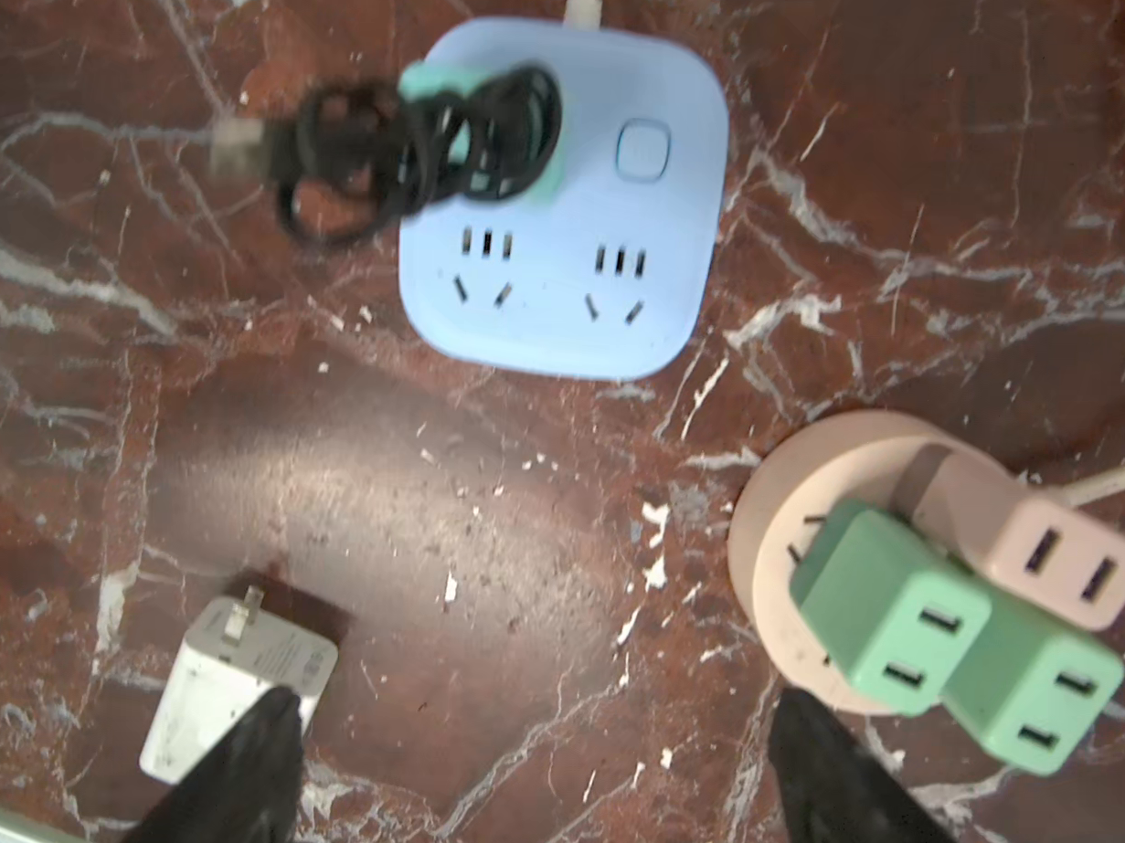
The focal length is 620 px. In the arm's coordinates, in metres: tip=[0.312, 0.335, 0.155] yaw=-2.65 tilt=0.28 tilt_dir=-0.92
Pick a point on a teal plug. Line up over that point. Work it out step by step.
Teal plug: at (889, 604)
Where the gripper would land: (538, 426)
Gap right in the picture ≈ 0.099 m
Gap up in the picture ≈ -0.026 m
Picture right, in the arm's axes = (cos(yaw), sin(yaw)) = (cos(-2.65), sin(-2.65)) = (-0.882, -0.472)
Picture up, in the arm's axes = (-sin(yaw), cos(yaw)) = (0.472, -0.882)
Move = gap right × picture right + gap up × picture up = 0.099 × (-0.882, -0.472) + (-0.026) × (0.472, -0.882) = (-0.100, -0.024) m
Goal = tip + move = (0.312, 0.335) + (-0.100, -0.024) = (0.212, 0.311) m
Distance to move = √((-0.100)² + (-0.024)²) = 0.103 m
Lined up before the move (within 0.02 m)? 0.103 ≥ 0.02, so no
